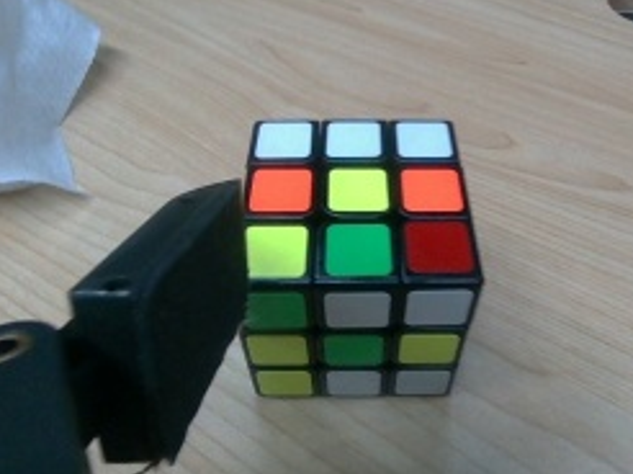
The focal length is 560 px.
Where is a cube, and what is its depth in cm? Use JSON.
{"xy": [358, 256], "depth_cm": 12.1}
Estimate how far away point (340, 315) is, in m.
0.13
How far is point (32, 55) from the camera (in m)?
0.22
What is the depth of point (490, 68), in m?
0.28
